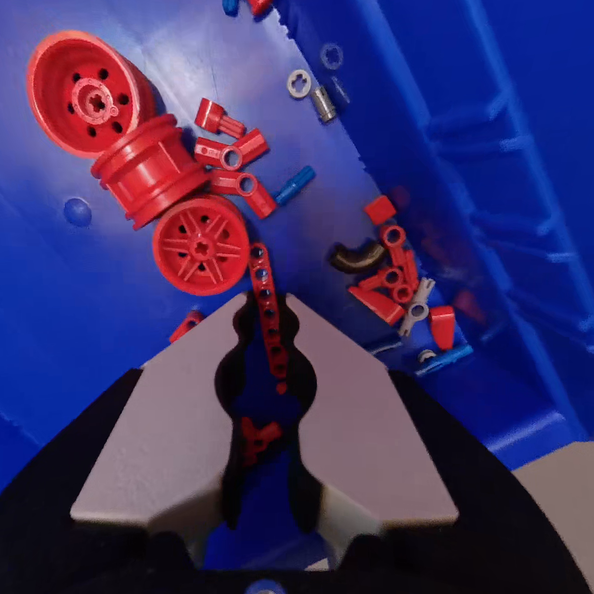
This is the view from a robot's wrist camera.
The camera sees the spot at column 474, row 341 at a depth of six inches.
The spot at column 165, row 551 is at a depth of two inches.
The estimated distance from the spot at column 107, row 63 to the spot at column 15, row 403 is five inches.
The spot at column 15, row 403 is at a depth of six inches.
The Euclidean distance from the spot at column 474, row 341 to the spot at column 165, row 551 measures five inches.
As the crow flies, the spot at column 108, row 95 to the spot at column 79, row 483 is four inches.
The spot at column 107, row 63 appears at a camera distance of four inches.
